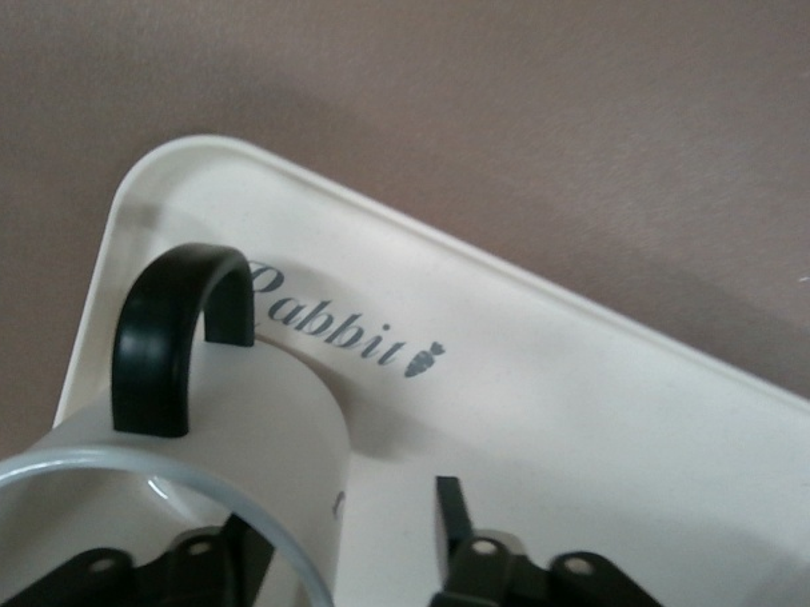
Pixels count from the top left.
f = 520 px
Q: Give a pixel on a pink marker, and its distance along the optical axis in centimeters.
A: The camera can't see the pink marker from here.
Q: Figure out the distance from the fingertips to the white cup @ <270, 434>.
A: 5.4 cm
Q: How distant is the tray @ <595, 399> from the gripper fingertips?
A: 9.5 cm
